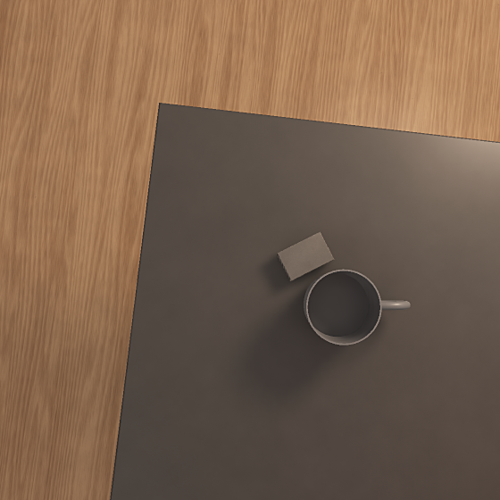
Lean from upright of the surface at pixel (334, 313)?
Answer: 90°
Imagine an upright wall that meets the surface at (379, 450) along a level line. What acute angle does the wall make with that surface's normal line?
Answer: 0°
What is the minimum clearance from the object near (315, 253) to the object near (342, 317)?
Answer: 1.1 cm
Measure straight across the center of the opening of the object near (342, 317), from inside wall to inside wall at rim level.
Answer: 8.4 cm
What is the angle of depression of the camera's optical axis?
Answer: 88°
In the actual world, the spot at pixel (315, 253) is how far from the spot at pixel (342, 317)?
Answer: 8.9 cm
